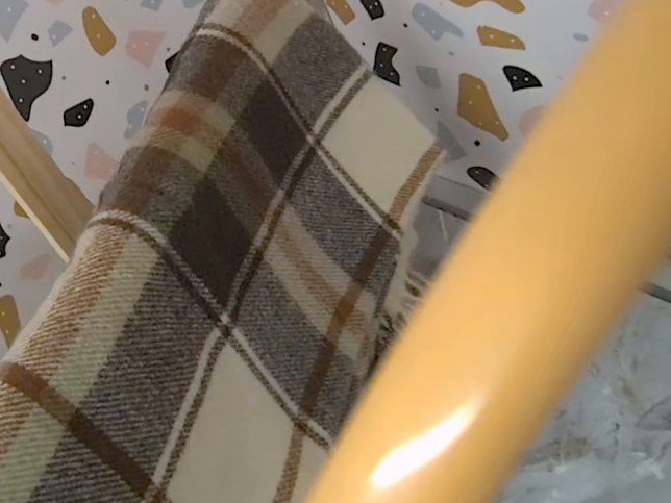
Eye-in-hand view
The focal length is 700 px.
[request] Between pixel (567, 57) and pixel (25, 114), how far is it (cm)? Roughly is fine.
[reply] 36 centimeters
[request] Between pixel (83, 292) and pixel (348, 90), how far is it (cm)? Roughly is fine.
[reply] 23 centimeters
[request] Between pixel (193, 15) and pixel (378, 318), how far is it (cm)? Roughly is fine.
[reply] 27 centimeters
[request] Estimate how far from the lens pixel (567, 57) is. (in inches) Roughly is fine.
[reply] 18 inches
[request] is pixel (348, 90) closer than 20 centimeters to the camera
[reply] no
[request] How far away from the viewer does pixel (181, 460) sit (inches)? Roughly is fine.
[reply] 11 inches
